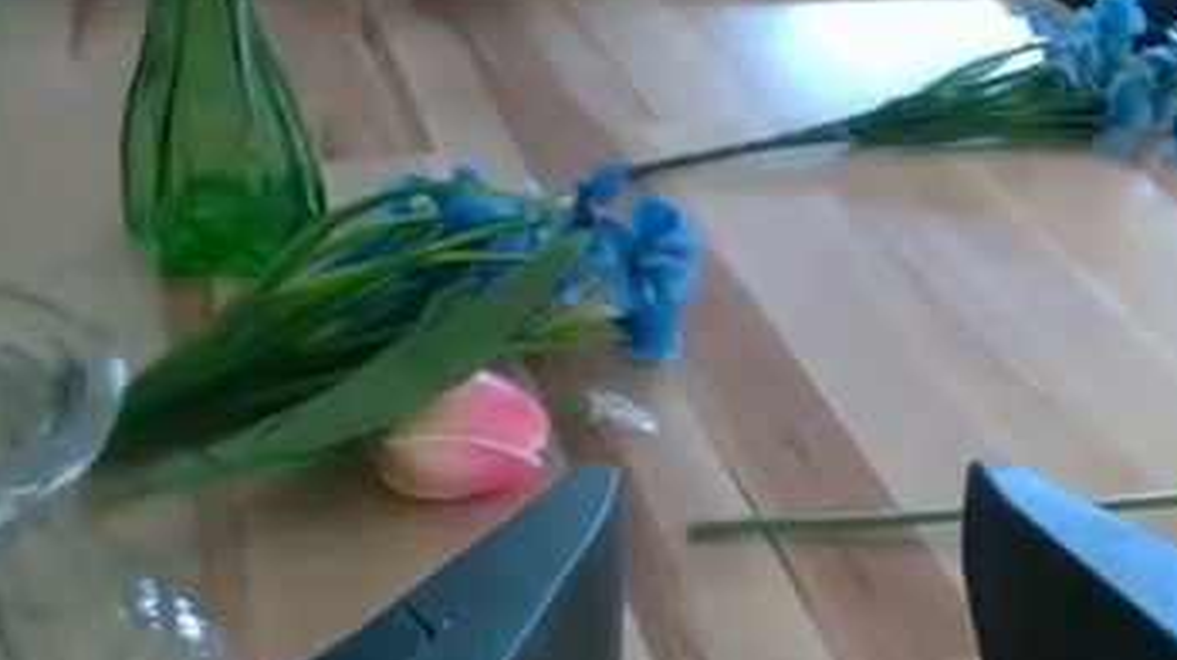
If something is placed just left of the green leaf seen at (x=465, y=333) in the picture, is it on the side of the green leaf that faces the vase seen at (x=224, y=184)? yes
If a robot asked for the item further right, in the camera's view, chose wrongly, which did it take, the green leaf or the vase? the vase
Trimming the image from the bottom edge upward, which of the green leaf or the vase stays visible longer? the vase
